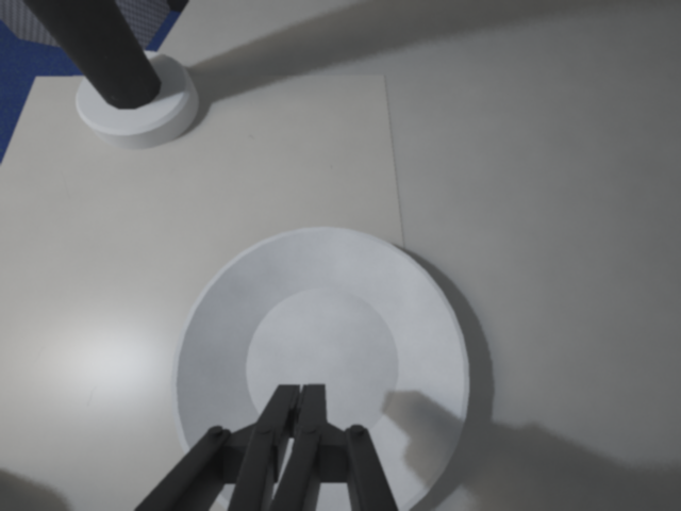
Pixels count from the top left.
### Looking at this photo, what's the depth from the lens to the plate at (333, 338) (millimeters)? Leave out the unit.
214

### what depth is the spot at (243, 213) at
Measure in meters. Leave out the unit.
0.249

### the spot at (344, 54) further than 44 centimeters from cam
no

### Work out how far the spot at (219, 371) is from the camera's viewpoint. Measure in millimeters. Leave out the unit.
198

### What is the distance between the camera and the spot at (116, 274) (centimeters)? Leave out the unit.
23.0

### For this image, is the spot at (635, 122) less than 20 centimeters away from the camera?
no

